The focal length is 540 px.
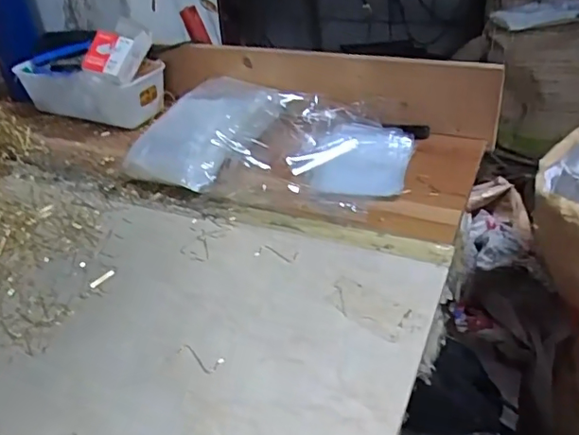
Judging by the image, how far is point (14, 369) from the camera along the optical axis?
0.396m

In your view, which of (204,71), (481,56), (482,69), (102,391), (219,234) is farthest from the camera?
(481,56)

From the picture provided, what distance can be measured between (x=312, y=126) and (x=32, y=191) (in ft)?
1.046

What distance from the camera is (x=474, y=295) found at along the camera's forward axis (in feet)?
2.382

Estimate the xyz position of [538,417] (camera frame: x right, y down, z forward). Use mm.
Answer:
(313, 251, 682)

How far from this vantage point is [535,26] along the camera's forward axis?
165.6cm

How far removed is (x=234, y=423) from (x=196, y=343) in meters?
0.076

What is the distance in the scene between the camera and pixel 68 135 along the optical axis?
0.702 meters

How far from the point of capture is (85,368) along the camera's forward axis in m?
0.393

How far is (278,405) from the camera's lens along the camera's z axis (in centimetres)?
35.6

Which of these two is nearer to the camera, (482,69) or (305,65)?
(482,69)

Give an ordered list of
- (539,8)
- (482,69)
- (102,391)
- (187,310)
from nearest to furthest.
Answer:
1. (102,391)
2. (187,310)
3. (482,69)
4. (539,8)

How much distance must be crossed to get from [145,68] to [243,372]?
0.471 metres

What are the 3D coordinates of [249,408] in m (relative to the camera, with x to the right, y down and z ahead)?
(-0.026, 0.125, 0.355)

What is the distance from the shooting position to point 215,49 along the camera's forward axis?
2.258 ft

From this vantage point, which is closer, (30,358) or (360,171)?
(30,358)

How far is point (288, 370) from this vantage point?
0.380 meters

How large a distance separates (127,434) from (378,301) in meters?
0.202

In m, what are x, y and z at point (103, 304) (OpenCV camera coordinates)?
(-0.153, 0.071, 0.446)

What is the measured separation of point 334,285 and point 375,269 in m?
0.037

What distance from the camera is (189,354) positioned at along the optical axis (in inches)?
15.58

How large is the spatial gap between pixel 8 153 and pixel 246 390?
1.464ft

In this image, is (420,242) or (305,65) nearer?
(420,242)
